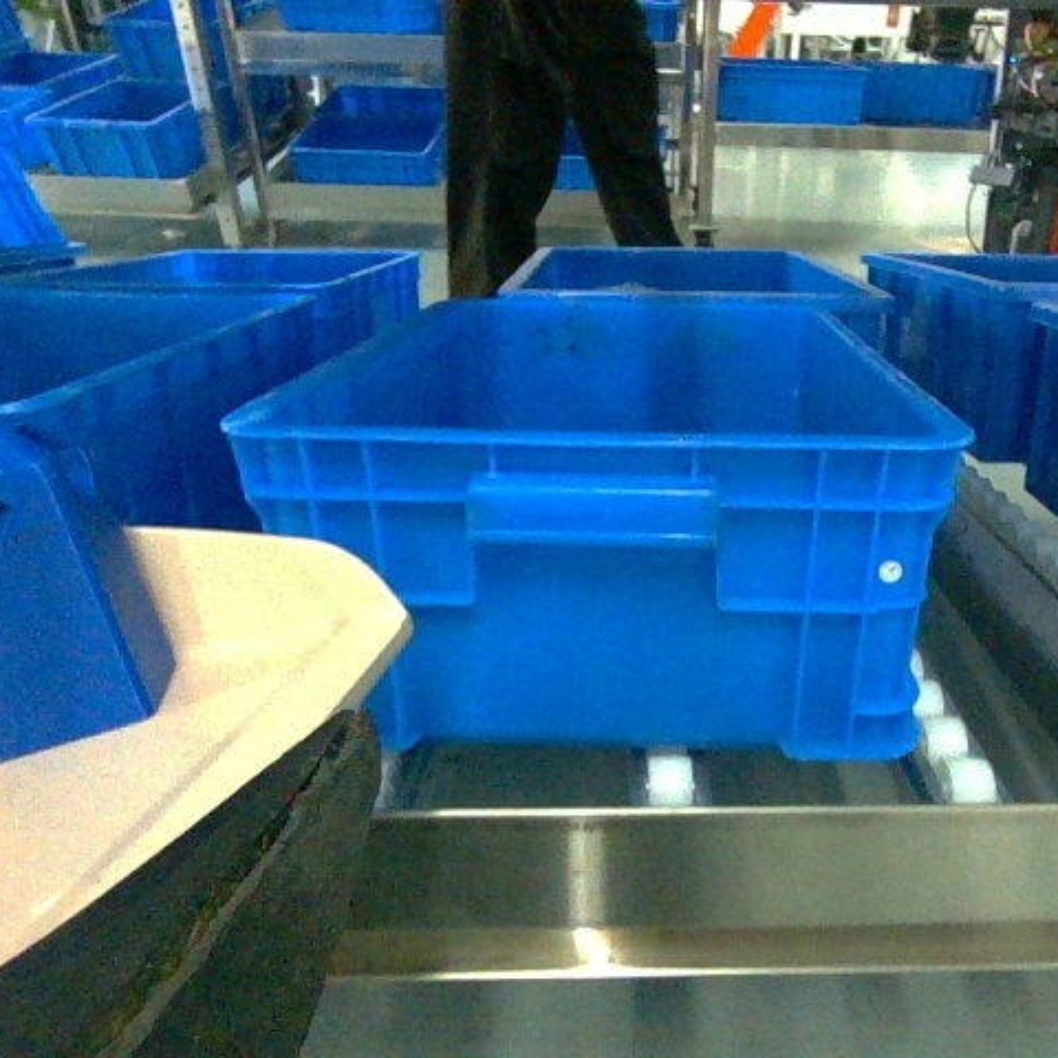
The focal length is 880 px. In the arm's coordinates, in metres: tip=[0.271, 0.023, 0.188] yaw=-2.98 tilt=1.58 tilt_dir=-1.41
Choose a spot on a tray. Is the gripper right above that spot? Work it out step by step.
Tray: at (135, 706)
Spot straight below the gripper: below the picture
Error right in the picture ≈ -0.167 m
Error up in the picture ≈ 0.131 m
Picture right, in the arm's axes = (cos(yaw), sin(yaw)) = (cos(-2.98), sin(-2.98)) = (-0.987, -0.161)
Picture up, in the arm's axes = (-sin(yaw), cos(yaw)) = (0.161, -0.987)
Move = error right · picture right + error up · picture up = -0.167 · (-0.987, -0.161) + 0.131 · (0.161, -0.987) = (0.186, -0.102) m
Target = tip + move = (0.271, 0.023) + (0.186, -0.102) = (0.457, -0.079) m
Length of the move = √(0.186² + (-0.102)²) = 0.212 m
Lined up (within 0.02 m)? 0.212 ≥ 0.02, so no
